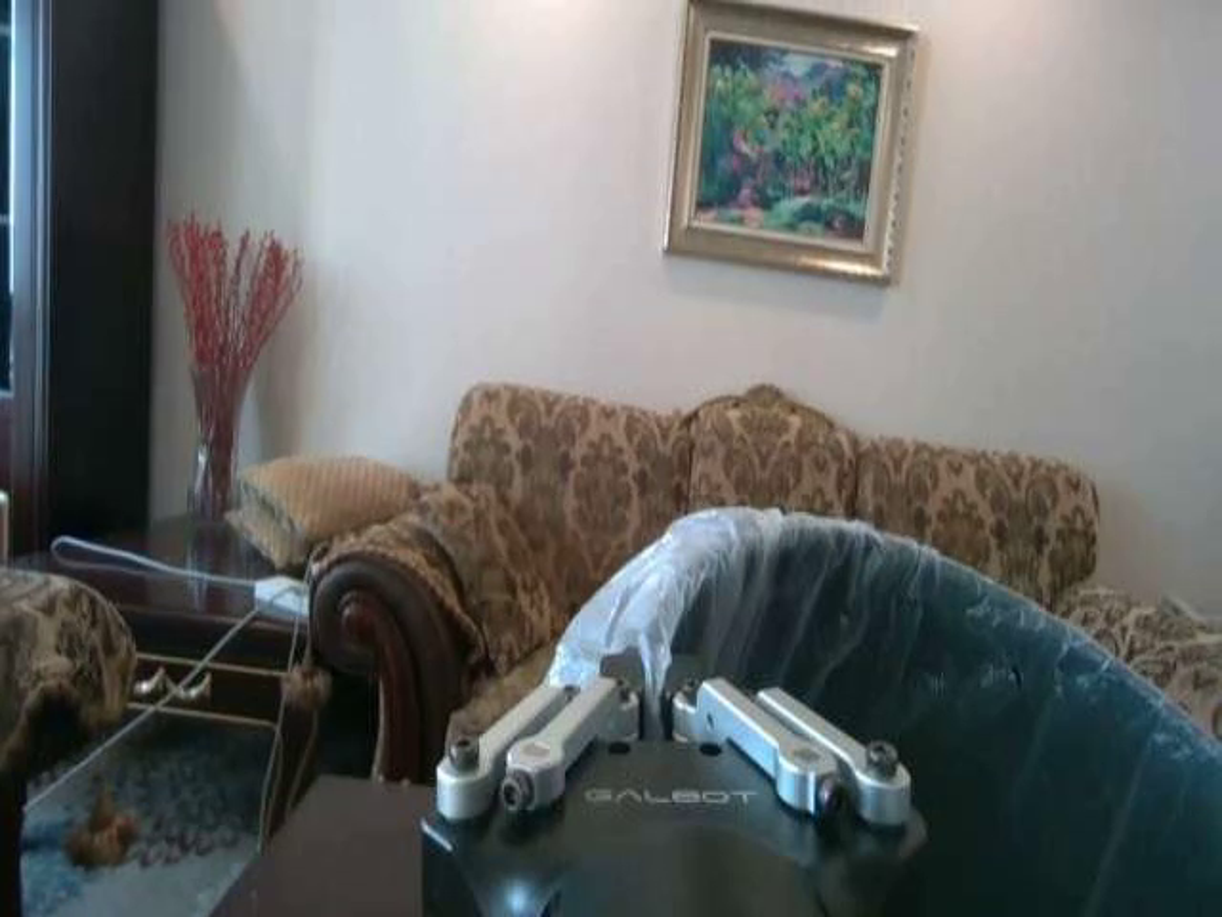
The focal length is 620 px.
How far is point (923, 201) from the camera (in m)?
2.21
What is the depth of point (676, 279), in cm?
223.7
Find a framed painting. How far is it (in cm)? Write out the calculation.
Location: (791, 132)
Endpoints: (677, 129), (903, 149)
Size in the image = sqrt((903 - 677)^2 + (149 - 129)^2) = 227 px
True size: about 79.8 cm
Depth = focal length * true size / size in the image = 620 * 79.8 / 227 = 218.0 cm
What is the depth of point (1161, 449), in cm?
223.5
